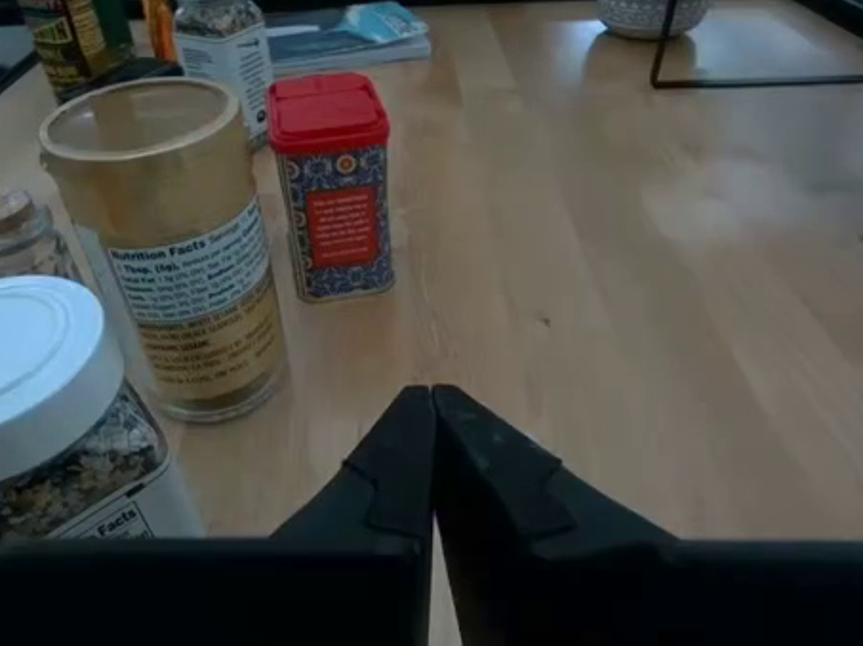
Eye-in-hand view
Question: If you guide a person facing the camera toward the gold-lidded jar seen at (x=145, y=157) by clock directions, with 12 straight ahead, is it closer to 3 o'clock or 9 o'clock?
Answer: 3 o'clock

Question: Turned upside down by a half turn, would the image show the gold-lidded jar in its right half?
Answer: yes

